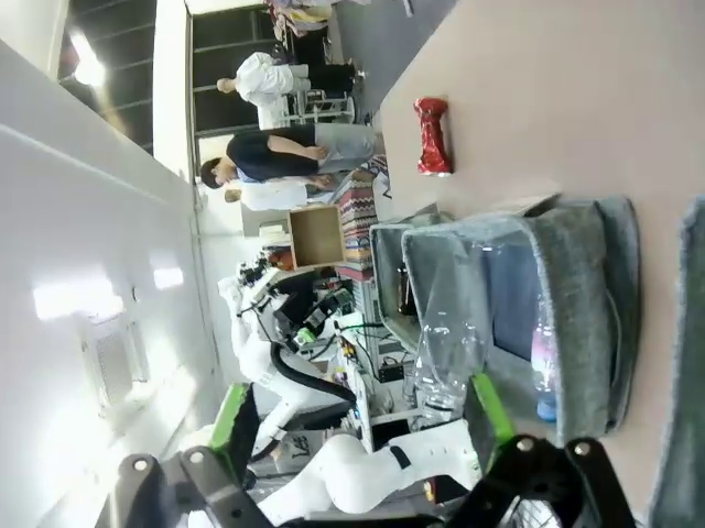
### Depth difference? pixel <177, 273> vs. pixel <430, 246>. Use m.
4.16 m

### Depth difference? pixel <131, 213> vs. pixel <353, 286>. Use m.
0.90 m

### Depth difference? pixel <218, 53> vs. pixel <528, 323>. Use m.
4.98 m

### What depth would a depth sensor at the camera report for pixel <150, 295>? Use m.
3.67 m

